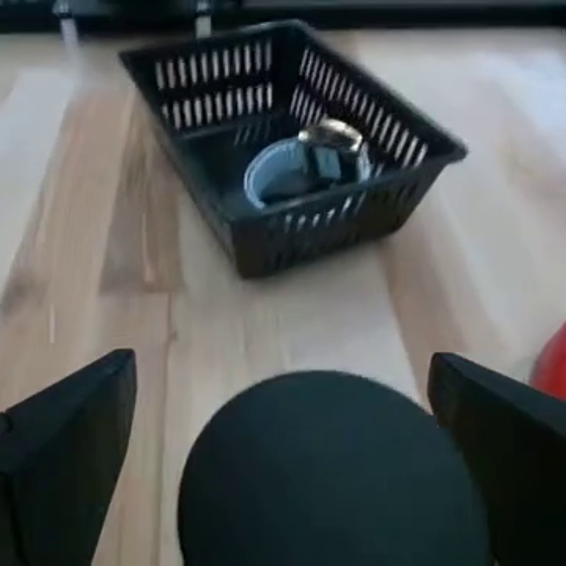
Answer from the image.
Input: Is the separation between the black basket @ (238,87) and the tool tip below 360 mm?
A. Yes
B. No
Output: A
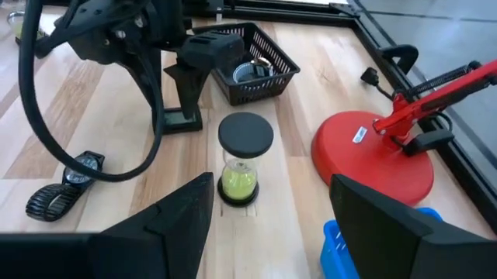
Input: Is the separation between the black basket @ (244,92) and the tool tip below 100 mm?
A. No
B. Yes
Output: A
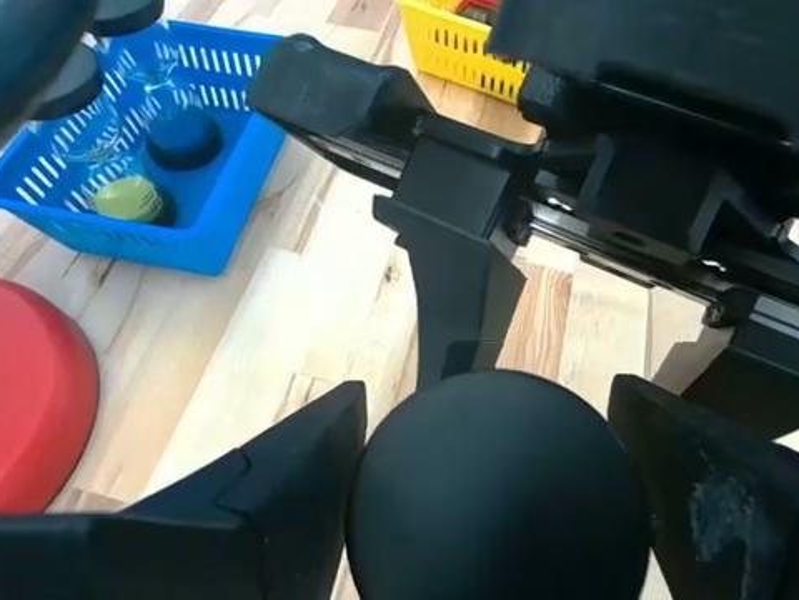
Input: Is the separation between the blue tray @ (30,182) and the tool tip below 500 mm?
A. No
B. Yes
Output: B
